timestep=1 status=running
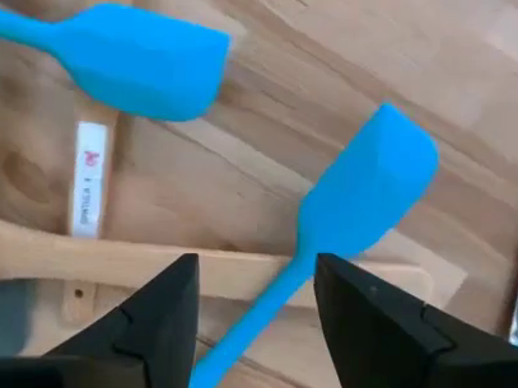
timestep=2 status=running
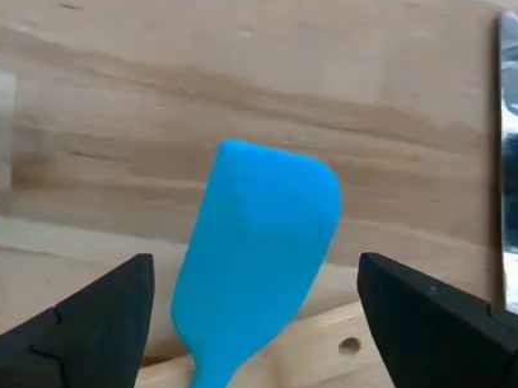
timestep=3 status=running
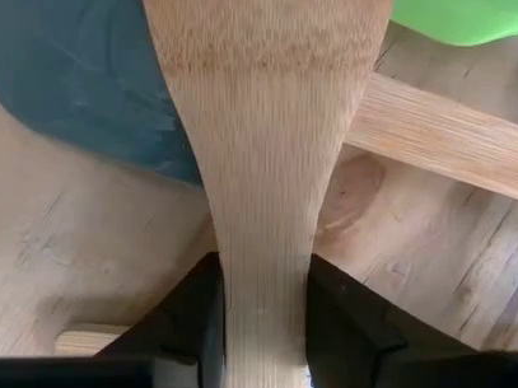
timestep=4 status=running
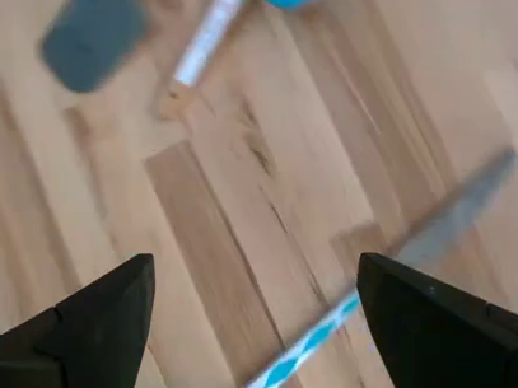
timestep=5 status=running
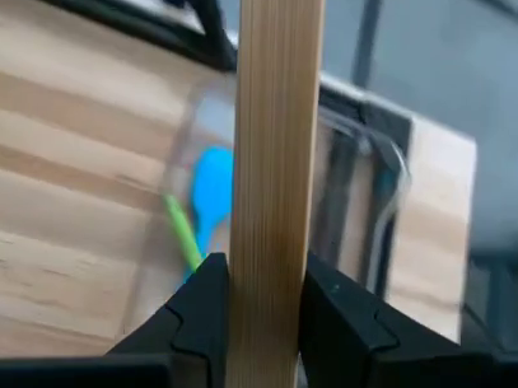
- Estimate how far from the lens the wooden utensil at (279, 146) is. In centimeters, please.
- Approximately 8.5 centimetres.
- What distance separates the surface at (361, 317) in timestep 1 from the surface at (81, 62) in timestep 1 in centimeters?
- Approximately 14.1 centimetres.
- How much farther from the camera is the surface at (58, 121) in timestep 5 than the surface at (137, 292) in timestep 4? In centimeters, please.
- 23.2 centimetres.
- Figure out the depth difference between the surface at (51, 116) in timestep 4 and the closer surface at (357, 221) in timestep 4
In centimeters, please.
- Approximately 4.3 centimetres.
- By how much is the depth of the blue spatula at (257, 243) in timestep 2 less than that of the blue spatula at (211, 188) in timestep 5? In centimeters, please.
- 25.4 centimetres.
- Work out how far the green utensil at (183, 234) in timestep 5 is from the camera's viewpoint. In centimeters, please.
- Approximately 34.6 centimetres.
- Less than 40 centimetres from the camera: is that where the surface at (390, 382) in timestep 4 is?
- Yep.
